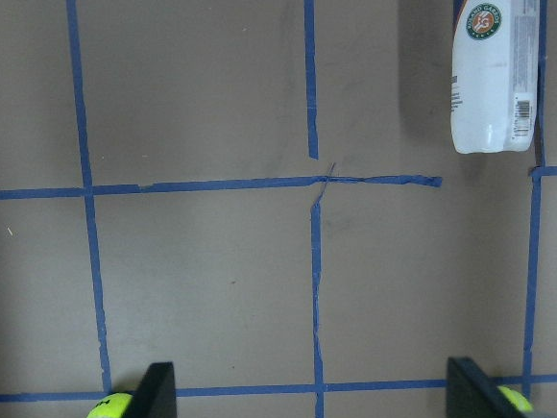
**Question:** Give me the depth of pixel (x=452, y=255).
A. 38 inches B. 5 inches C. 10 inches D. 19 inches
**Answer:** D. 19 inches

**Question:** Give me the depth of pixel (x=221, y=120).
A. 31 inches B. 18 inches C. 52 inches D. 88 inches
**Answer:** B. 18 inches

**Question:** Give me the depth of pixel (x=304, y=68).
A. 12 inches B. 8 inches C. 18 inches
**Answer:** C. 18 inches

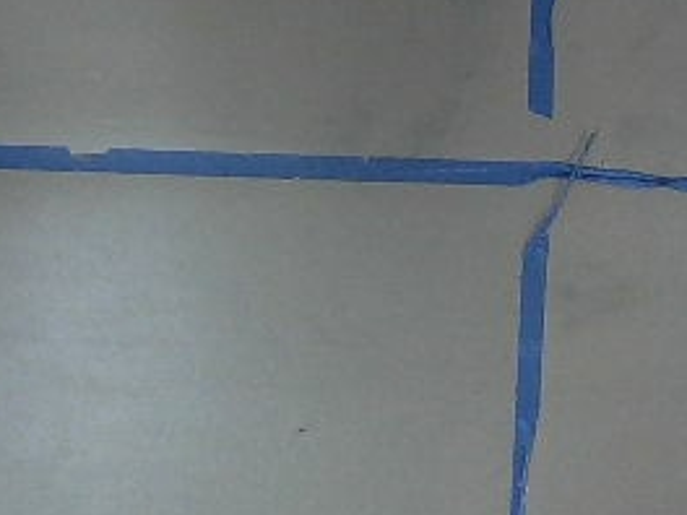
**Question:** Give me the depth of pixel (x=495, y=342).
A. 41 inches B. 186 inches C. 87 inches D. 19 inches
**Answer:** D. 19 inches

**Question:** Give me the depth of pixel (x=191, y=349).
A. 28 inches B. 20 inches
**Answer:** B. 20 inches

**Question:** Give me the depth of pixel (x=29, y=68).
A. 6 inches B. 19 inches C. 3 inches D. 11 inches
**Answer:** B. 19 inches

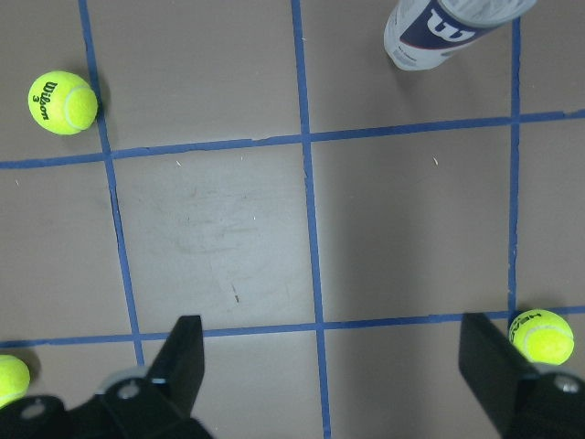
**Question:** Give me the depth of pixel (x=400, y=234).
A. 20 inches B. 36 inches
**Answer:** A. 20 inches

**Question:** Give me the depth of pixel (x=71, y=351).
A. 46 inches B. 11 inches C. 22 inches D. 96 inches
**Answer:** C. 22 inches

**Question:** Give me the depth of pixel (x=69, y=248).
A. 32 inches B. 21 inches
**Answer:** B. 21 inches

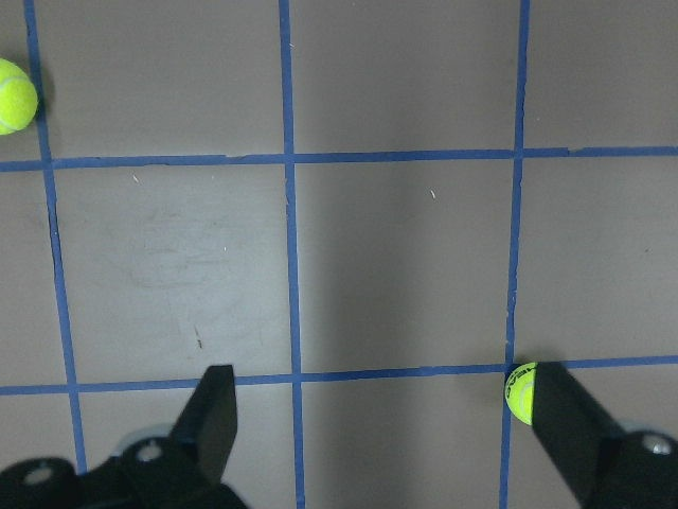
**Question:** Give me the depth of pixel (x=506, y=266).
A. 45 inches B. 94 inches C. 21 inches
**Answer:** C. 21 inches

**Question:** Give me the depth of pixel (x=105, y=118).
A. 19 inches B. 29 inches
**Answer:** A. 19 inches

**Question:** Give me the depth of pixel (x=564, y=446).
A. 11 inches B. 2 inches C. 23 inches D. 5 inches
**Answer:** D. 5 inches

